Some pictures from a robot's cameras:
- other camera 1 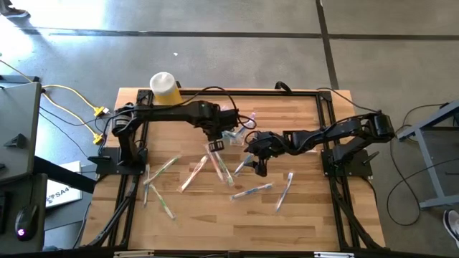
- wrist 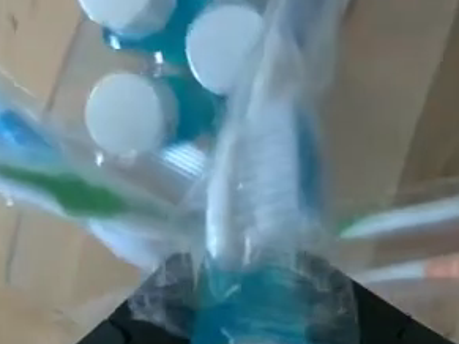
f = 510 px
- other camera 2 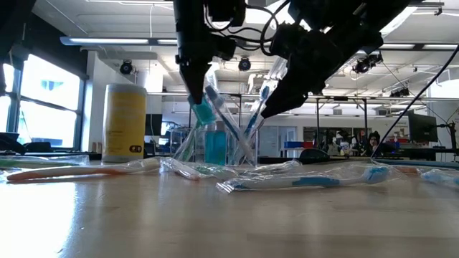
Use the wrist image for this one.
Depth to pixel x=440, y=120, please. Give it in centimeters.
22.0 cm
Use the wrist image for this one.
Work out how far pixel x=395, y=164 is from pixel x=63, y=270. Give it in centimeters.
16.7 cm
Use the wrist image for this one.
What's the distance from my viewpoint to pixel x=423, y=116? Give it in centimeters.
22.0 cm
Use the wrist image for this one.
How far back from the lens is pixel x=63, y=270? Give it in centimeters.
25.5 cm
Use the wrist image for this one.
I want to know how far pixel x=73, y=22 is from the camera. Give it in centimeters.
23.5 cm
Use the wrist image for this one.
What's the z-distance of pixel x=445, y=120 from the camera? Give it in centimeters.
21.9 cm
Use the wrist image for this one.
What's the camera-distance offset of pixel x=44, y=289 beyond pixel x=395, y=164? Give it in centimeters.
3.4 cm
